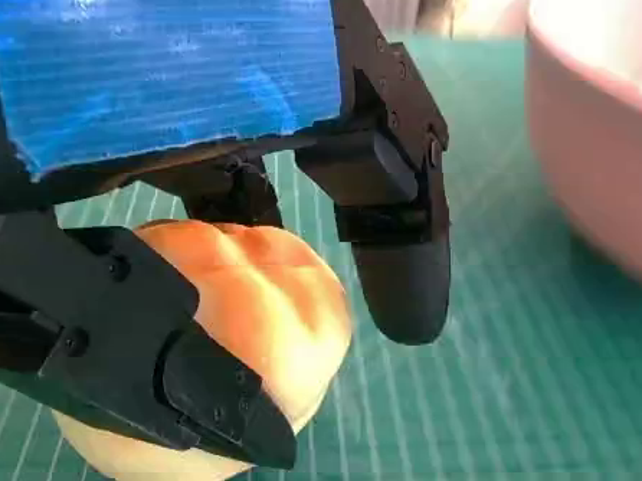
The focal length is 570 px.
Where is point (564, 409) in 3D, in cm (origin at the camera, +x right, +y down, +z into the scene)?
(8.4, 5.8, 19.3)

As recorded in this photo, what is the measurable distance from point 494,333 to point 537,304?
0.088ft

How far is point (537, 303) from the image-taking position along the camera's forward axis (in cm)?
23.1

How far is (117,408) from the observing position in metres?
0.081

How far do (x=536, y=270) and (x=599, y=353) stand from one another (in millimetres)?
47

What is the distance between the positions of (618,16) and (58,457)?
0.311 meters

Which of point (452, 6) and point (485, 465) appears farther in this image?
point (452, 6)

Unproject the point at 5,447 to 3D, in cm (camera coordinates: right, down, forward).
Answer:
(-9.6, 6.3, 17.5)

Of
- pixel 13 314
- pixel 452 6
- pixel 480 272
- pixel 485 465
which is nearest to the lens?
pixel 13 314

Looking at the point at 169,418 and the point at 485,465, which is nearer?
the point at 169,418

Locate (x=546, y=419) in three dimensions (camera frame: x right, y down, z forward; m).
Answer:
(0.076, 0.061, 0.190)

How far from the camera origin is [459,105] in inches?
14.09

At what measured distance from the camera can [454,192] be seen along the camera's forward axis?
287mm

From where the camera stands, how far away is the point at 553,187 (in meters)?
0.233

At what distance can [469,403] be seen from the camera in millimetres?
193

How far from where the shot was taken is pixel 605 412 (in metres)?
0.193

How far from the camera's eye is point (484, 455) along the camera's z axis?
17.9 centimetres

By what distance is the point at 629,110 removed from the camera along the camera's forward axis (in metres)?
0.170

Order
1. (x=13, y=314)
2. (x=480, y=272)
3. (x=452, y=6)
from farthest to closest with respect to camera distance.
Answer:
(x=452, y=6) > (x=480, y=272) > (x=13, y=314)

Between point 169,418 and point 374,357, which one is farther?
point 374,357

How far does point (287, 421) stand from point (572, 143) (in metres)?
0.151

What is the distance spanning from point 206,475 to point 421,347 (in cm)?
11.2

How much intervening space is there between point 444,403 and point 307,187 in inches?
5.18
